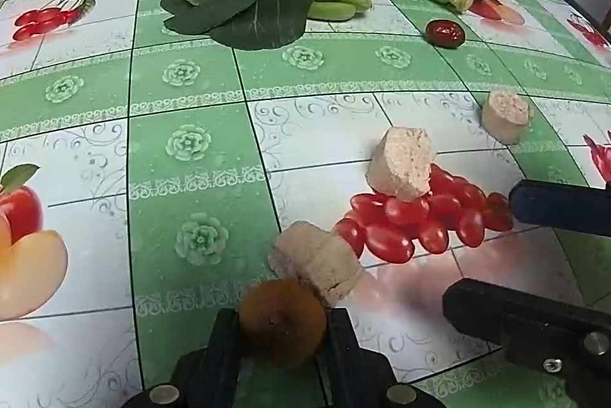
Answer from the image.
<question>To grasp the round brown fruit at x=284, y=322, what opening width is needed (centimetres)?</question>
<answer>2.5 centimeters</answer>
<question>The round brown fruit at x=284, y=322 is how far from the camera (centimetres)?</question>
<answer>10.5 centimeters</answer>
